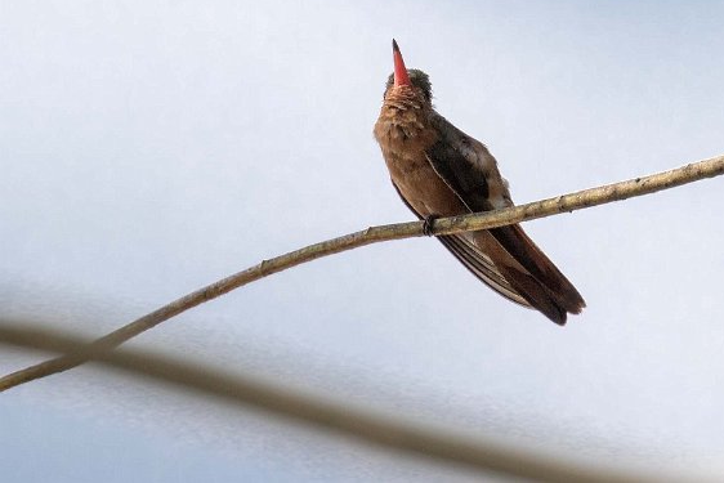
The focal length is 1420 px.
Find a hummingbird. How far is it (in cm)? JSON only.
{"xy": [464, 189], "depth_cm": 40.2}
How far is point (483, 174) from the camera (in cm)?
41.2
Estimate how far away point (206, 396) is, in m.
0.178
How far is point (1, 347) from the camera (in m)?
0.178
